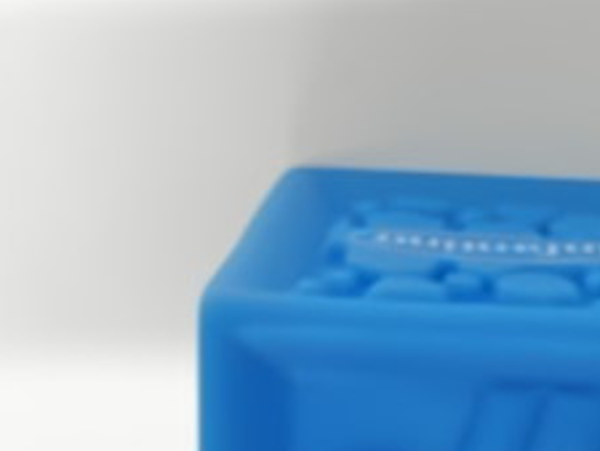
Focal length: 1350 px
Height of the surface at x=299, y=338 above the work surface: 4.8 centimeters
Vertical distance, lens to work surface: 16.1 centimeters
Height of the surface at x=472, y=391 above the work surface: 4.6 centimeters
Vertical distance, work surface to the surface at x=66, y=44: 0.0 centimeters
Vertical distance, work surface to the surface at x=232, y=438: 4.9 centimeters
